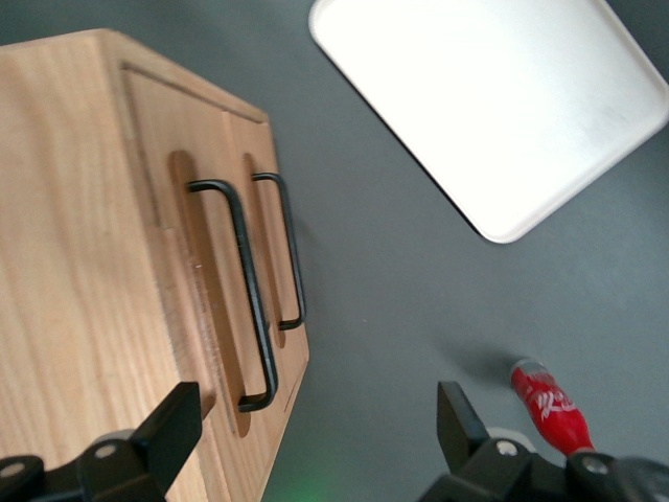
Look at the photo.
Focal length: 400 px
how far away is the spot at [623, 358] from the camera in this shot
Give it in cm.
55.4
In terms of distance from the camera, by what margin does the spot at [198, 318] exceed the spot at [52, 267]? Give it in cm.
3.3
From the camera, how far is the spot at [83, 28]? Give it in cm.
51.9
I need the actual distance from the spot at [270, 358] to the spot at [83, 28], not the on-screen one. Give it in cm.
52.0
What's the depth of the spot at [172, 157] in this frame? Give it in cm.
25.1
